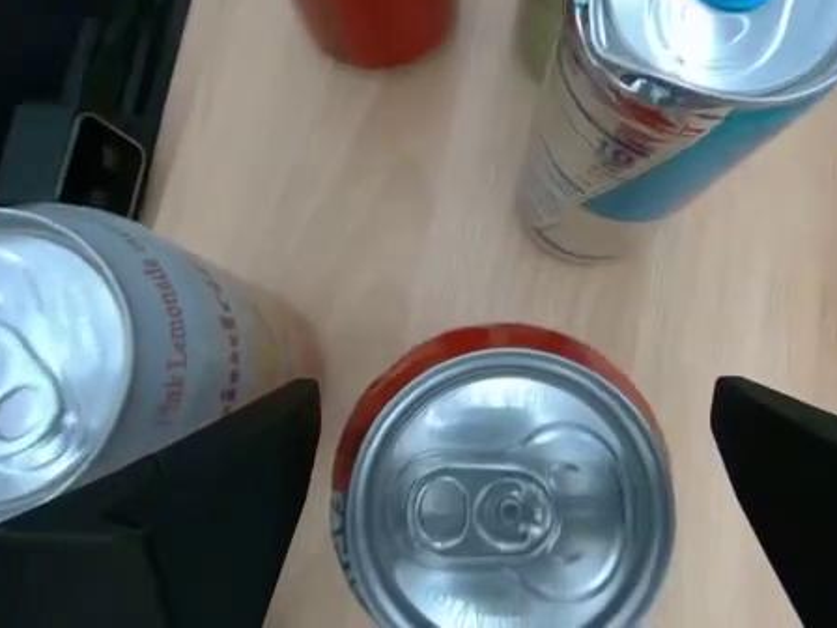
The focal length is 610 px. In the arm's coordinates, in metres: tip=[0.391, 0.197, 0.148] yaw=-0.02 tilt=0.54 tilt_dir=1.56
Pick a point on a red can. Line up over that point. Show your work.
Red can: pixel (505, 498)
Going straight down, the gripper lands at: (524, 398)
Error right in the picture ~ -0.004 m
Error up in the picture ~ -0.017 m
Picture right, in the arm's axes = (cos(yaw), sin(yaw)) = (cos(-0.02), sin(-0.02)) = (1.000, -0.020)
Picture up, in the arm's axes = (-sin(yaw), cos(yaw)) = (0.020, 1.000)
Move = error right * picture right + error up * picture up = -0.004 * (1.000, -0.020) + (-0.017) * (0.020, 1.000) = (-0.004, -0.017) m
New position = tip + move = (0.391, 0.197) + (-0.004, -0.017) = (0.387, 0.180) m
Distance to move = sqrt((-0.004)**2 + (-0.017)**2) = 0.017 m
Lined up already (within 0.02 m)? 0.017 < 0.02, so yes
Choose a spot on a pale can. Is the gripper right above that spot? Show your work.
Pale can: pixel (12, 385)
Going straight down, the gripper lands at: (524, 398)
Error right in the picture ~ -0.084 m
Error up in the picture ~ 0.001 m
Picture right, in the arm's axes = (cos(yaw), sin(yaw)) = (cos(-0.02), sin(-0.02)) = (1.000, -0.020)
Picture up, in the arm's axes = (-sin(yaw), cos(yaw)) = (0.020, 1.000)
Move = error right * picture right + error up * picture up = -0.084 * (1.000, -0.020) + 0.001 * (0.020, 1.000) = (-0.084, 0.003) m
New position = tip + move = (0.391, 0.197) + (-0.084, 0.003) = (0.307, 0.200) m
Distance to move = sqrt((-0.084)**2 + 0.003**2) = 0.084 m
Lined up (within 0.02 m)? 0.084 >= 0.02, so no
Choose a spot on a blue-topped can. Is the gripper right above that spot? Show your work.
Blue-topped can: pixel (707, 68)
Going straight down, the gripper lands at: (524, 398)
Error right in the picture ~ 0.030 m
Error up in the picture ~ 0.055 m
Picture right, in the arm's axes = (cos(yaw), sin(yaw)) = (cos(-0.02), sin(-0.02)) = (1.000, -0.020)
Picture up, in the arm's axes = (-sin(yaw), cos(yaw)) = (0.020, 1.000)
Move = error right * picture right + error up * picture up = 0.030 * (1.000, -0.020) + 0.055 * (0.020, 1.000) = (0.031, 0.054) m
New position = tip + move = (0.391, 0.197) + (0.031, 0.054) = (0.422, 0.251) m
Distance to move = sqrt(0.031**2 + 0.054**2) = 0.062 m
Lined up (within 0.02 m)? 0.062 >= 0.02, so no
